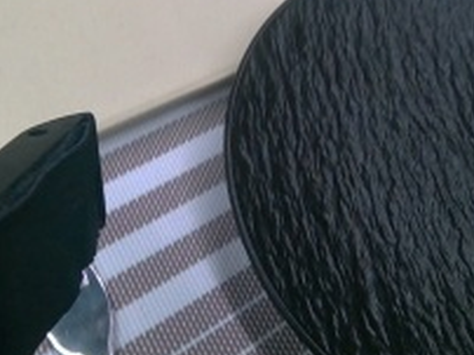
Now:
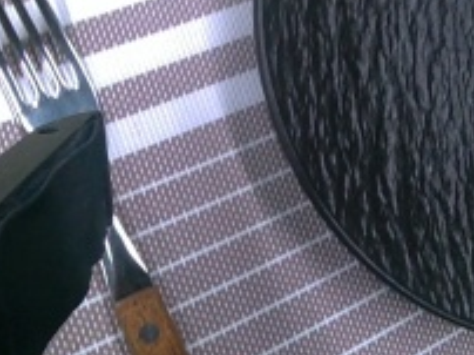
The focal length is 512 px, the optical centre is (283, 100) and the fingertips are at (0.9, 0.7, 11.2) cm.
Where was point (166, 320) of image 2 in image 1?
out of view
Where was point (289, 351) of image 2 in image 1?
out of view
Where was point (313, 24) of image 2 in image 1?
[279, 189]
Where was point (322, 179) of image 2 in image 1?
[312, 323]
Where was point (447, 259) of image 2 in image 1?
out of view
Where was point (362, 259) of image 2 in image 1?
out of view
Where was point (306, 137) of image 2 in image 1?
[290, 287]
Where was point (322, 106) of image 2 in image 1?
[300, 257]
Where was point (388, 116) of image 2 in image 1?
[360, 255]
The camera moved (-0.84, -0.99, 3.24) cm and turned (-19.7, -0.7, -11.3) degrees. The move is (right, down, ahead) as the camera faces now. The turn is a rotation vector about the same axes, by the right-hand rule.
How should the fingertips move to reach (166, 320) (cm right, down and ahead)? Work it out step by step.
Same point in image 1: out of view, so can't triangulate
Estimated depth ~ 14.7 cm
Right of the camera = (x - centre x) * depth / focal length = (166 - 283) * 14.7 / 512 = -3.4 cm
Down from the camera = (y - centre y) * depth / focal length = (320 - 100) * 14.7 / 512 = 6.3 cm
From the fingertips = (right, down, depth) - fingertips = (-3.4, 6.3, 14.7) - (0.9, 0.7, 11.2) = (-4.3, 5.6, 3.5) cm
Between the fingers? no
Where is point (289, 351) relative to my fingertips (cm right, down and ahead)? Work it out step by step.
Same point in image 1: out of view, so can't triangulate
Estimated depth ~ 16.5 cm
Right of the camera = (x - centre x) * depth / focal length = (289 - 283) * 16.5 / 512 = 0.2 cm
Down from the camera = (y - centre y) * depth / focal length = (351 - 100) * 16.5 / 512 = 8.1 cm
From the fingertips = (right, down, depth) - fingertips = (0.2, 8.1, 16.5) - (0.9, 0.7, 11.2) = (-0.7, 7.4, 5.3) cm
Between the fingers? no
